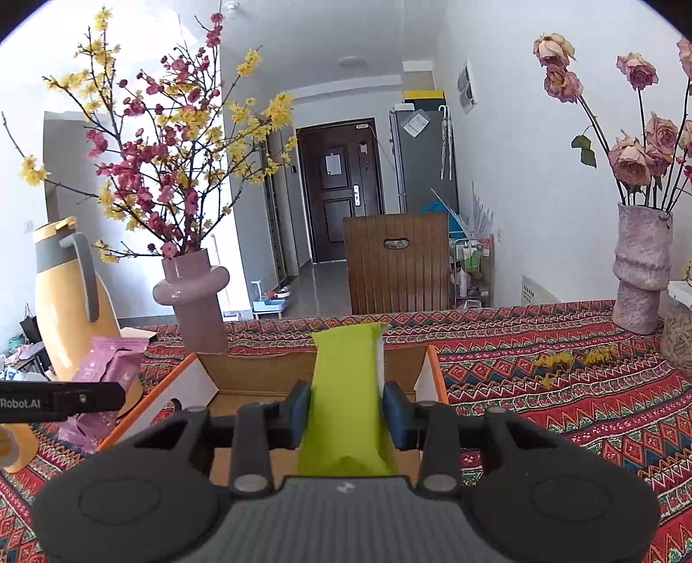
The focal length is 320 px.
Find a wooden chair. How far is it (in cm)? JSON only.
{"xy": [397, 264], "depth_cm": 116.2}
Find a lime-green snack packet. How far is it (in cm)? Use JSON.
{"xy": [346, 390], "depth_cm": 12.0}
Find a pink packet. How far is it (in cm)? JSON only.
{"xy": [108, 368], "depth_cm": 17.2}
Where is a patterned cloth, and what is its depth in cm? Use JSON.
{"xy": [562, 368], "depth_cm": 37.8}
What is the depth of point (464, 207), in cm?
251.5
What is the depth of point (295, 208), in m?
4.096
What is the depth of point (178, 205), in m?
0.441
